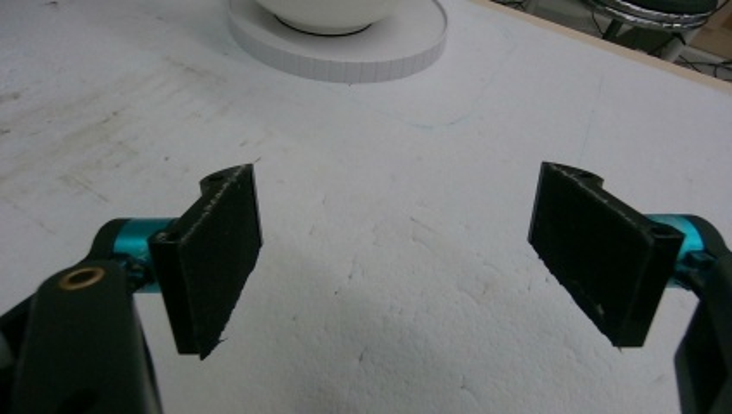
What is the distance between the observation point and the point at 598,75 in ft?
0.944

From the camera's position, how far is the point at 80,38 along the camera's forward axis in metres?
0.242

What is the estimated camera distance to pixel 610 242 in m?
0.080

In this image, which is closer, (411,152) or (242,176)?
(242,176)

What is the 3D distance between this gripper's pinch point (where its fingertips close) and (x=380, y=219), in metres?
0.063

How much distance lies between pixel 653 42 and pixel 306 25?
5.171 feet

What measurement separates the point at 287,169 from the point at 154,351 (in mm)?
97

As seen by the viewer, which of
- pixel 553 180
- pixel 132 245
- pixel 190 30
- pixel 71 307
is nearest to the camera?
pixel 71 307

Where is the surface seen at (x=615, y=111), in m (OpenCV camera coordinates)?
(0.173, -0.066, 0.258)

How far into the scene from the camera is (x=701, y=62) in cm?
197.1

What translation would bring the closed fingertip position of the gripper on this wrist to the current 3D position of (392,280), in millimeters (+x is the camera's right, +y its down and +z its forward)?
(2, 24, 44)

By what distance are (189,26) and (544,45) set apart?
27.9 cm

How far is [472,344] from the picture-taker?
14.2cm

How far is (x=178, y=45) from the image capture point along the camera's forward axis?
249 millimetres

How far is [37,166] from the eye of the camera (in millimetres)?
172

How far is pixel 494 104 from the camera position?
0.811 feet

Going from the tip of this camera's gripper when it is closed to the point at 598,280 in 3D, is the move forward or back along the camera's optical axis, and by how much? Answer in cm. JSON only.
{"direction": "back", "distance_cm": 2.9}

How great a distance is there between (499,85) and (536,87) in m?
0.028

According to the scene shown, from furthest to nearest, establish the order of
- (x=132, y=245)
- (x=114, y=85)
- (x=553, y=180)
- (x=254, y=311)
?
(x=114, y=85), (x=254, y=311), (x=553, y=180), (x=132, y=245)

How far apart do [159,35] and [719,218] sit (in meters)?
0.357

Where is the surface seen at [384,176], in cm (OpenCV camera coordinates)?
(1.0, -1.5, 19.3)

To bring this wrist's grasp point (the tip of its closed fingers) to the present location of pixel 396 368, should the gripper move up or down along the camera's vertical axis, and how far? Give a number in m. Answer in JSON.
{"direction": "down", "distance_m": 0.051}

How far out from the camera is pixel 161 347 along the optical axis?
129mm

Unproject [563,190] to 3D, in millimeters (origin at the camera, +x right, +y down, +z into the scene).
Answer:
(51, -4, 96)

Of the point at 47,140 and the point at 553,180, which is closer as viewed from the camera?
the point at 553,180

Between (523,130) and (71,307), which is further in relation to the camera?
(523,130)

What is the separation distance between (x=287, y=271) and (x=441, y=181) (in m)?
0.091
